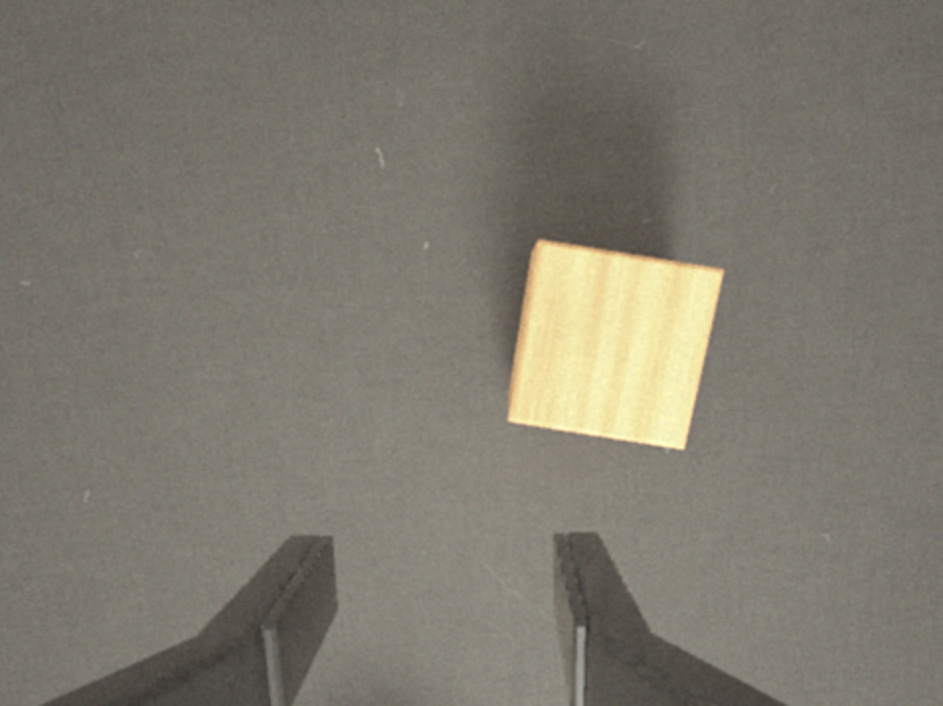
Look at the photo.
Query: With a tolerance of 1.5 inches, is the gripper pointed at the cube at pixel (x=611, y=343)?
Result: No.
Query: fingertips to the cube at pixel (x=611, y=343), forward component along the gripper's axis only (inches)? Reply in plain English.
Result: Around 2.5 inches forward.
Query: How far ahead of your fingertips is the spot at (x=443, y=629), counting only the way the gripper faces (inches)? Reply in plain English.
Result: Estimated 4.4 inches.
Query: My hand camera: how far up or down to the spot at (x=443, y=629) from my aim (inches)? Reply in plain English.
Result: That's 3.3 inches down, gripper frame.
Query: the depth at the spot at (x=578, y=275) (inches)? Reply in plain English.
Result: 6.2 inches, roughly.
